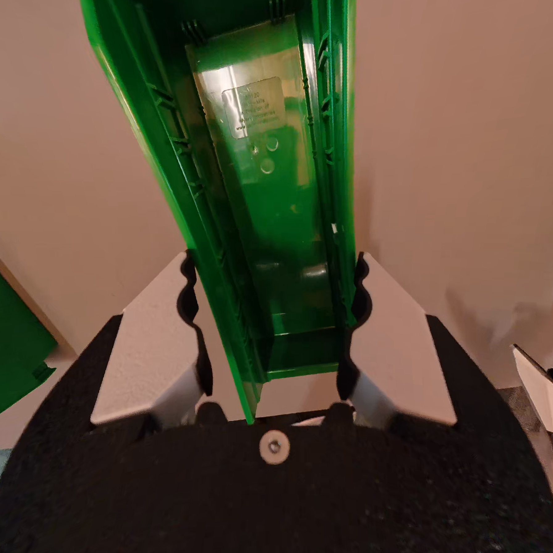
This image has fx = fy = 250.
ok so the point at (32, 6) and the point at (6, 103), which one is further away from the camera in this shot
the point at (6, 103)
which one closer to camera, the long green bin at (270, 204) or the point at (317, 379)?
the long green bin at (270, 204)
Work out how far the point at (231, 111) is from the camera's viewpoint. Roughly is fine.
17 cm
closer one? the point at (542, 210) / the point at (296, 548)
the point at (296, 548)
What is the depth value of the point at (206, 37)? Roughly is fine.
16 cm
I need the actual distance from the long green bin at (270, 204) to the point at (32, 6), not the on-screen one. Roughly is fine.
23 cm
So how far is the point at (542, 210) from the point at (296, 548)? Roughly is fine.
36 cm
